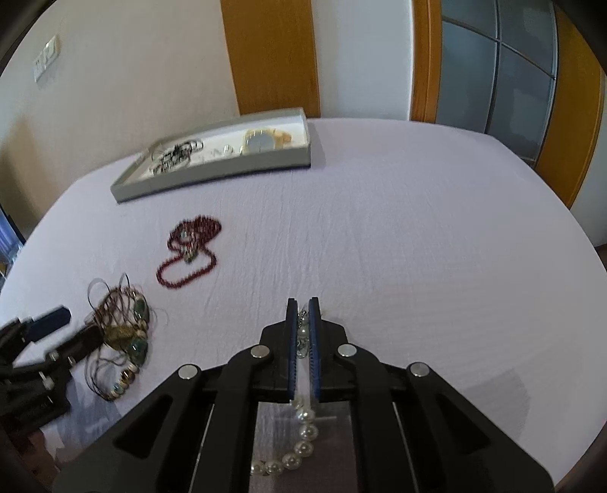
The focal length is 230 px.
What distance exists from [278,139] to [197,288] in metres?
0.202

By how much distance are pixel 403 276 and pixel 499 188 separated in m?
0.224

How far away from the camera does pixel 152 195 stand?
0.266 metres

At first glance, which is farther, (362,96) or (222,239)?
(362,96)

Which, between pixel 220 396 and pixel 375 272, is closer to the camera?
pixel 220 396

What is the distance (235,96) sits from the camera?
0.392 meters

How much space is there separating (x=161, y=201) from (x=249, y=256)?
0.554 feet

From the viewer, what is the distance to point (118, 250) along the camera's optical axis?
195 millimetres

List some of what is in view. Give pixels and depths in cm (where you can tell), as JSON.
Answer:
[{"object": "white pearl bracelet", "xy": [299, 447]}, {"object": "shallow grey tray", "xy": [227, 172], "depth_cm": 25.8}]

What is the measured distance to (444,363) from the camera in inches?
4.13

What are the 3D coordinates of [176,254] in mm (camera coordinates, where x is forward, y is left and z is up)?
(183, 111, -6)

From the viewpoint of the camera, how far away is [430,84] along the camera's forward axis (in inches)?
13.46

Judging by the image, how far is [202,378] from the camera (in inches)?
2.40

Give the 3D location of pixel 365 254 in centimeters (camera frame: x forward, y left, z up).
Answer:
(16.7, -4.5, -0.5)

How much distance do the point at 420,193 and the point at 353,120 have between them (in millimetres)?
250

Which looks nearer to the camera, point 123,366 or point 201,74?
point 123,366

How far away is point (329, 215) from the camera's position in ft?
0.657

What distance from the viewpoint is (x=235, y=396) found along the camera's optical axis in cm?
5.3
